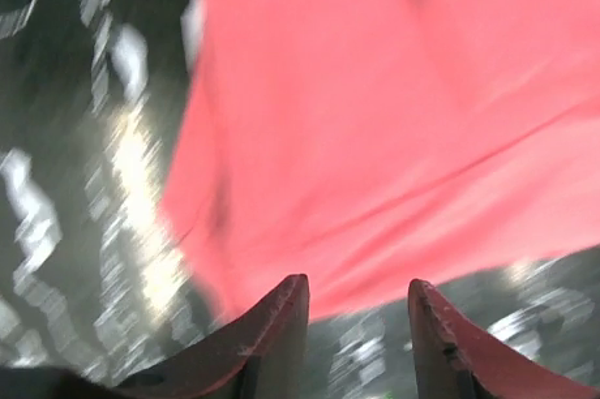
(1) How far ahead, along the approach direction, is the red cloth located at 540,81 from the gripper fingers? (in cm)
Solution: 13.5 cm more.
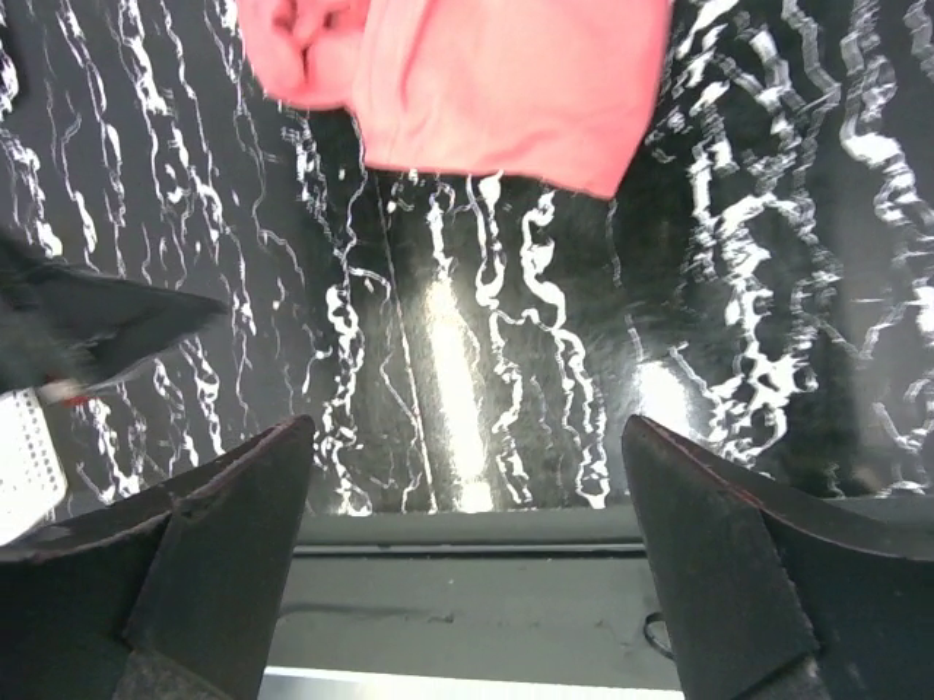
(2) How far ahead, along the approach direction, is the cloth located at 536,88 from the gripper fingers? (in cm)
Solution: 29.7 cm more.
